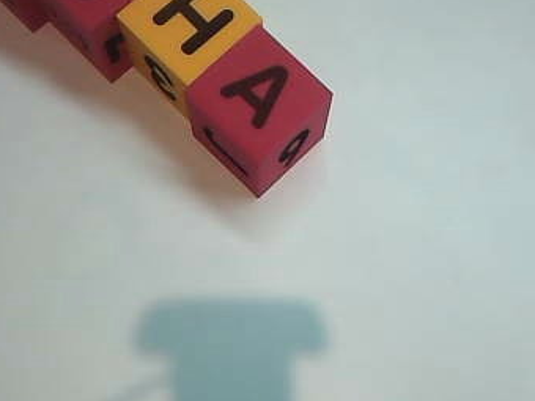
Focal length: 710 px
Prompt: In terms of width, is the pink-red block located at (257,104) larger than 3 cm?
[A] No [B] Yes
Response: B

Prompt: To reach the pink-red block located at (257,104), which vertical direction in the picture must the yellow block located at (180,25) travel?
[A] down [B] up
Response: A

Prompt: Which direction must the yellow block located at (180,25) be moved, horizontally, to be centred in the photograph?
[A] right [B] left
Response: A

